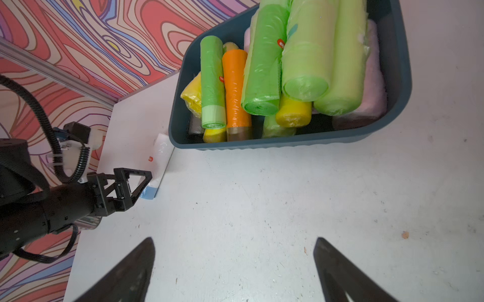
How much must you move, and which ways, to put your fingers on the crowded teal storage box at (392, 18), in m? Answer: Right 0.176m, up 0.127m, forward 0.171m.
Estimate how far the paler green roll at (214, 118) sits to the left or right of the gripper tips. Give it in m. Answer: Left 0.034m.
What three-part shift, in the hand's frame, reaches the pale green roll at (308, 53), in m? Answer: Right 0.074m, up 0.093m, forward 0.133m.
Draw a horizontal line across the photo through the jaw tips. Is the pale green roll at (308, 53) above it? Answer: Yes.
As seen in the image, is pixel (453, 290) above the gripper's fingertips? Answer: No.
